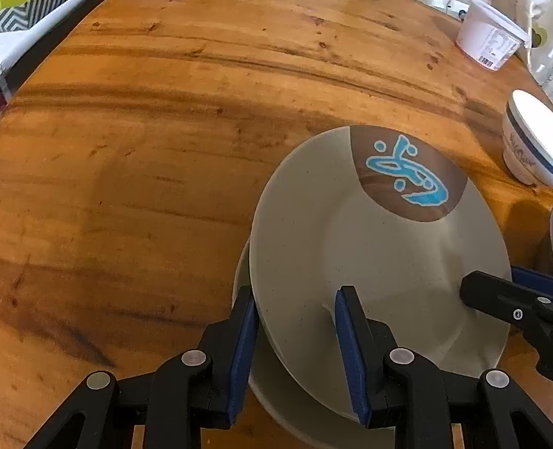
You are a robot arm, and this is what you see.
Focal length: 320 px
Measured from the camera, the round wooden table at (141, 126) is 8 inches away.
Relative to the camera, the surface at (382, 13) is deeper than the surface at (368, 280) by 10 inches.
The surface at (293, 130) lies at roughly 9 inches from the camera.
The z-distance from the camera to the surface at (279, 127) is 9 inches.
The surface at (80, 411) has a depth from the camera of 2 inches.
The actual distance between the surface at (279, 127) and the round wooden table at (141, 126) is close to 4 inches.
